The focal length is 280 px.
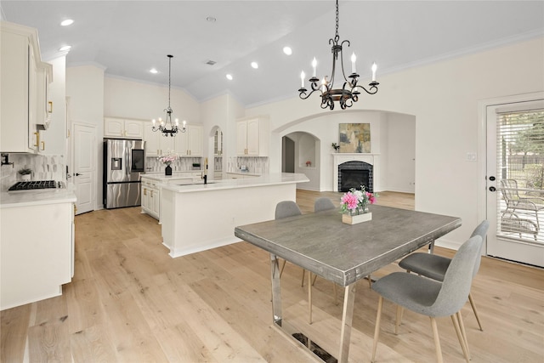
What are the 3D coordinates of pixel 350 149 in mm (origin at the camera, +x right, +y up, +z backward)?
(2860, 1175, -10078)

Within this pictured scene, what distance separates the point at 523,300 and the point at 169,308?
3183mm

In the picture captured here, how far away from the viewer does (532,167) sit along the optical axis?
325cm

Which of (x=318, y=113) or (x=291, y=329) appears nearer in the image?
(x=291, y=329)

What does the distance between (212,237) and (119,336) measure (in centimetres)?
207

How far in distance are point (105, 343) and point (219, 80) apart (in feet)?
21.0

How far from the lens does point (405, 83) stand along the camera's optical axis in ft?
14.1

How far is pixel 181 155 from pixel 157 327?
21.2 ft

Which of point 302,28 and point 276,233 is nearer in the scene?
point 276,233

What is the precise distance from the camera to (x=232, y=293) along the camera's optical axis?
2.66m

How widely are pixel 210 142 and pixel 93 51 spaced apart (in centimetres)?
359

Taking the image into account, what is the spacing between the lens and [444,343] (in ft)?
6.40

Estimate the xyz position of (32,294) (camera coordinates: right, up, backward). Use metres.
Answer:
(-2.13, -1.01, -2.47)

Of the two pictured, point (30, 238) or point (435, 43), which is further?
point (435, 43)

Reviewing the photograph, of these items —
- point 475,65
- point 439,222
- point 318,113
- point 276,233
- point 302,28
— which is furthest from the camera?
point 318,113

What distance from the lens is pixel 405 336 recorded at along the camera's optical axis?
79.4 inches

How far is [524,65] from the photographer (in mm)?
3262

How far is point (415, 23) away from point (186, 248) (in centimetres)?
427

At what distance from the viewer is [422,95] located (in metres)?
4.13

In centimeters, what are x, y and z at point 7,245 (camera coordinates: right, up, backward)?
(-223, -54, -234)

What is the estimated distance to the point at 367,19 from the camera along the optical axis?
3861 millimetres

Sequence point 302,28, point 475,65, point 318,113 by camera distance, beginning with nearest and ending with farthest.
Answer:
point 475,65 < point 302,28 < point 318,113

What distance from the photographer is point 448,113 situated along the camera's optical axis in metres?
3.89
